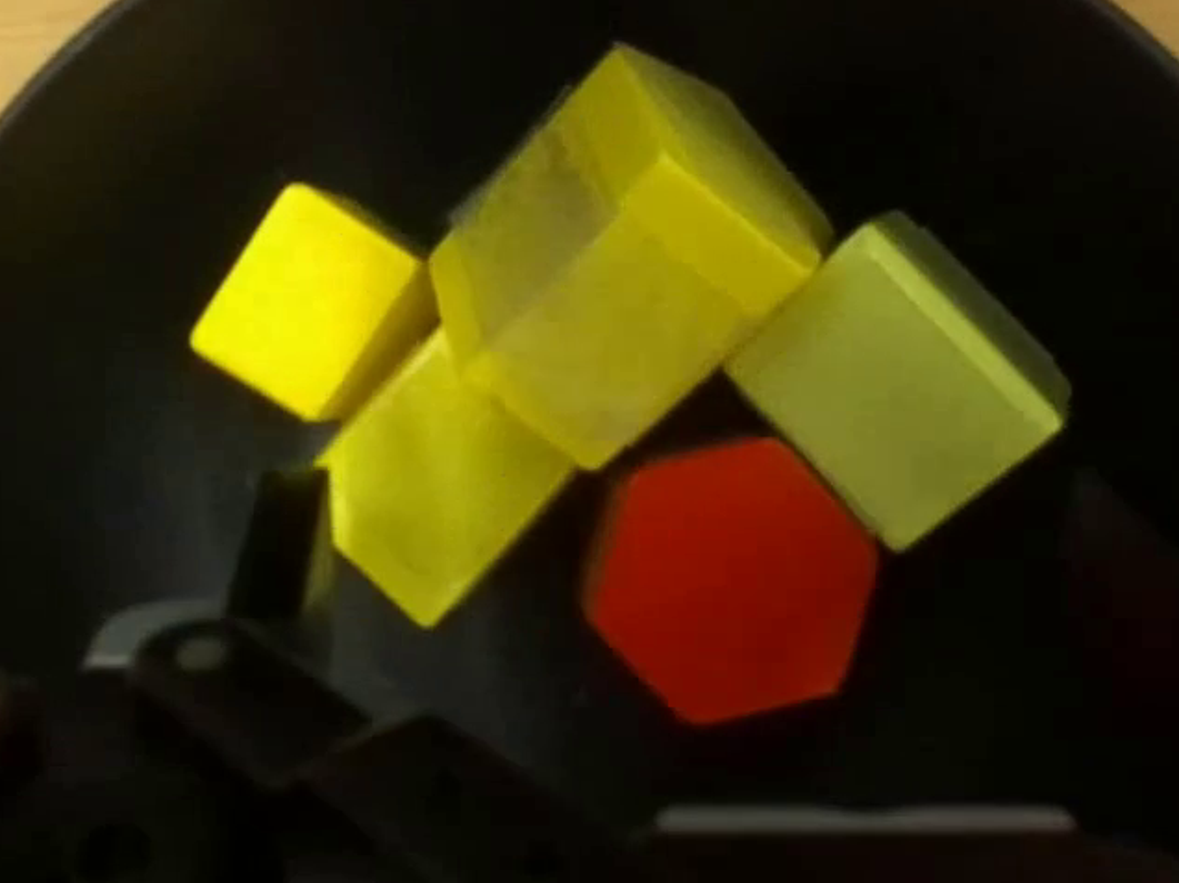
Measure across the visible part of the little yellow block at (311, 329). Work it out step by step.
Actual span ~ 2.8 cm
Edge pixels: (269, 397), (377, 226)
Apparent span = sqrt((377 - 269)**2 + (397 - 226)**2) = 202 px
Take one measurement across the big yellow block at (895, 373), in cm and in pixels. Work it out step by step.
Actual span ~ 3.3 cm
Edge pixels: (810, 282), (995, 479)
Apparent span = sqrt((995 - 810)**2 + (479 - 282)**2) = 270 px
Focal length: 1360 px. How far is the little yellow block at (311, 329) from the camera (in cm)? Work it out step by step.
Depth = focal length * actual span / apparent span = 1360 * 2.8 / 202 = 18.9 cm
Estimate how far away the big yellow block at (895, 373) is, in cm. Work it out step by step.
Depth = focal length * actual span / apparent span = 1360 * 3.3 / 270 = 16.6 cm
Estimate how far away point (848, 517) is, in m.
0.180
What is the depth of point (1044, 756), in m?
0.188
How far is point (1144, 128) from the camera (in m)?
0.158
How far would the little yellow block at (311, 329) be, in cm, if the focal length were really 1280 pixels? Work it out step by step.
Depth = focal length * actual span / apparent span = 1280 * 2.8 / 202 = 17.7 cm
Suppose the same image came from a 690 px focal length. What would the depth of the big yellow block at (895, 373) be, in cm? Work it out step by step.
Depth = focal length * actual span / apparent span = 690 * 3.3 / 270 = 8.4 cm
